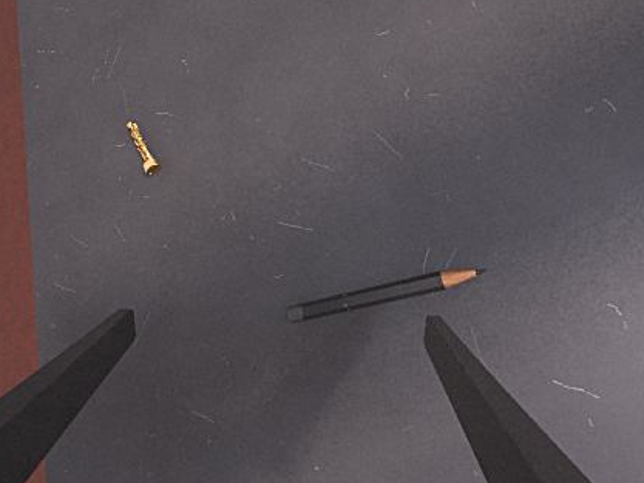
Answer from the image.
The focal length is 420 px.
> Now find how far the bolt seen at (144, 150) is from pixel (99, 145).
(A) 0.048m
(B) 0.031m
A
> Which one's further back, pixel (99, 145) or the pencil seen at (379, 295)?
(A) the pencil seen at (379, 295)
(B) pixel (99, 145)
B
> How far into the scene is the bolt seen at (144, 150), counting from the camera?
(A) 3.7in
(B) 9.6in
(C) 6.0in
B
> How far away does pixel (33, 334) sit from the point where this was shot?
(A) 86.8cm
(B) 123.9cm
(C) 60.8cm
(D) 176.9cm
B
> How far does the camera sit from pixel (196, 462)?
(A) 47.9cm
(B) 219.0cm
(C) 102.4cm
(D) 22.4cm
D
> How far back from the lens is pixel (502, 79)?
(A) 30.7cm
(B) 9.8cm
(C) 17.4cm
C
